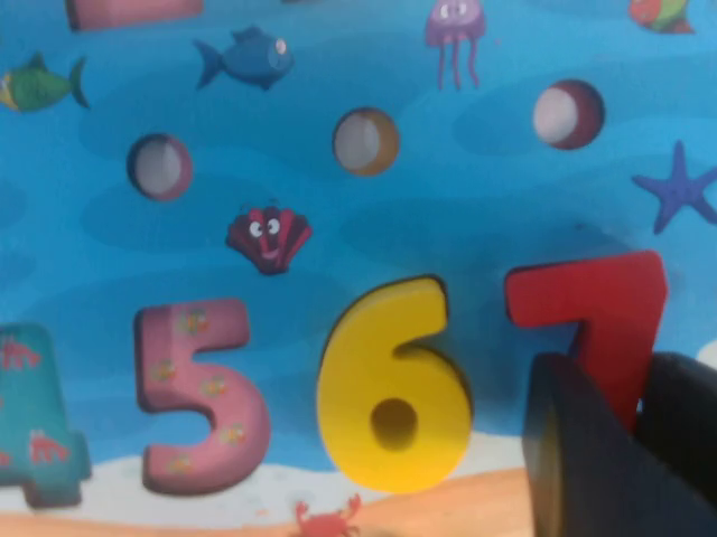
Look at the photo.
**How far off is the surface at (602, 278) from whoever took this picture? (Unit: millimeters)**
109

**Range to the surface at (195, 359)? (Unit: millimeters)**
121

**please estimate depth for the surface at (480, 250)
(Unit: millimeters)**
112

